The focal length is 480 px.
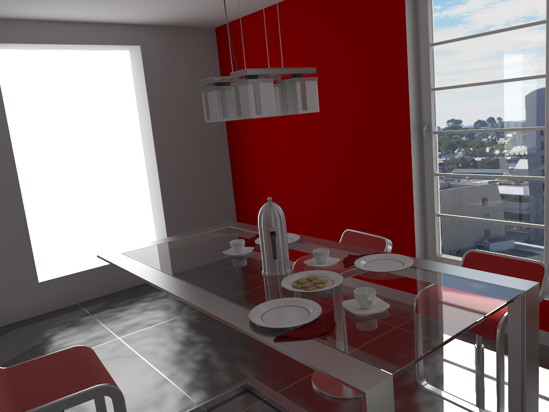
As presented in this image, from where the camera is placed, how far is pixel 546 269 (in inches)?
79.6

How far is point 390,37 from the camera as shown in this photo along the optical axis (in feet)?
11.5

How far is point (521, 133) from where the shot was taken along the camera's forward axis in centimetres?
301

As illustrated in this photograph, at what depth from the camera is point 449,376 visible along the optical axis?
2.76 m

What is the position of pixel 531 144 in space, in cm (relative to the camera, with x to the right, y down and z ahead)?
(161, -39, 298)

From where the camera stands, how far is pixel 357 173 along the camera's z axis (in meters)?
4.00

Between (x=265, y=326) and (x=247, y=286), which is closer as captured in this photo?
(x=265, y=326)

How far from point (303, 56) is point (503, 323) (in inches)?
121

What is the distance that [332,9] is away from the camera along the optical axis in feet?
12.7

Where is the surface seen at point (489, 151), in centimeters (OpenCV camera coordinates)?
(144, -37, 320)

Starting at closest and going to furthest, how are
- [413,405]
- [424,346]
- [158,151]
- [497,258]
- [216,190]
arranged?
[424,346] < [497,258] < [413,405] < [158,151] < [216,190]

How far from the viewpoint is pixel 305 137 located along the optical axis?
442 cm

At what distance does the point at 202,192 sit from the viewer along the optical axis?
5.32m

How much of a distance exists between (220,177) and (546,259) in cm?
344

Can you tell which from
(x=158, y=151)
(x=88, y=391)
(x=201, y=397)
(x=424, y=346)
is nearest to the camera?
(x=424, y=346)

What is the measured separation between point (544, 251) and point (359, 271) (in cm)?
193

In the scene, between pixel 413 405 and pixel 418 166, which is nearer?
pixel 413 405

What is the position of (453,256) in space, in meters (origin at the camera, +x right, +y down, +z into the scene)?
(1.34, 0.38, 3.56)

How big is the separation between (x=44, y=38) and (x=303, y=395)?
12.1 feet

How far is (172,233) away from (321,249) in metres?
3.53

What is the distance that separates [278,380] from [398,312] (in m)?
1.77

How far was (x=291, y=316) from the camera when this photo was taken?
54.3 inches

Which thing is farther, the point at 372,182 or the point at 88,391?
the point at 372,182
